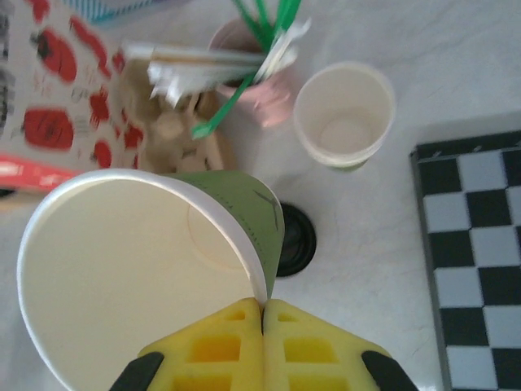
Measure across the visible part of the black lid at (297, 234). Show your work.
Physical span ≈ 7.3 cm
Endpoints: (295, 273), (299, 210)
Span in the image = √((299 - 295)² + (273 - 210)²) = 63 px
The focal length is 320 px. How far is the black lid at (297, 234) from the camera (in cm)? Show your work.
Distance = focal length · physical span / span in the image = 320 · 7.3 / 63 = 37.1 cm
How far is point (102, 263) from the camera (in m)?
0.135
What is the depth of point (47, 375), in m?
0.514
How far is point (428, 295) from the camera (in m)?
0.376
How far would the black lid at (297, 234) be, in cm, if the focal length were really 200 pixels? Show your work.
Distance = focal length · physical span / span in the image = 200 · 7.3 / 63 = 23.2 cm
